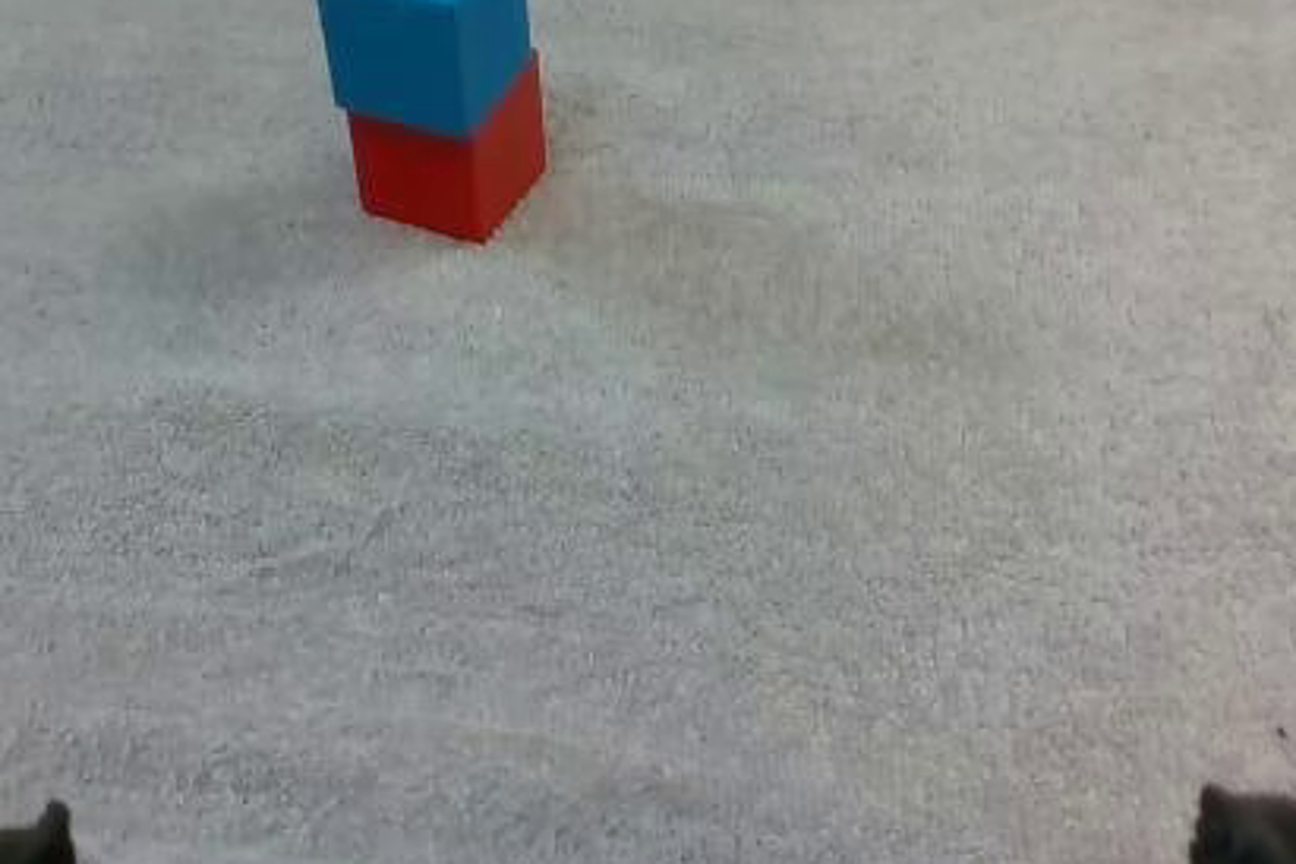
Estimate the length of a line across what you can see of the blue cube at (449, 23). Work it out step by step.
True size ≈ 5.6 cm
Opposite edges: (321, 1), (529, 37)
Size in the image = sqrt((529 - 321)^2 + (37 - 1)^2) = 211 px
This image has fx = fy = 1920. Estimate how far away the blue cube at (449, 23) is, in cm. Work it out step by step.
Depth = focal length * true size / size in the image = 1920 * 5.6 / 211 = 51.0 cm
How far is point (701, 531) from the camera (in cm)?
43.7
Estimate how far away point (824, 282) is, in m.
0.498
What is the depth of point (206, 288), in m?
0.510
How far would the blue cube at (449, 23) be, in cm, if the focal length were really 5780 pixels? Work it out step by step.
Depth = focal length * true size / size in the image = 5780 * 5.6 / 211 = 153.4 cm
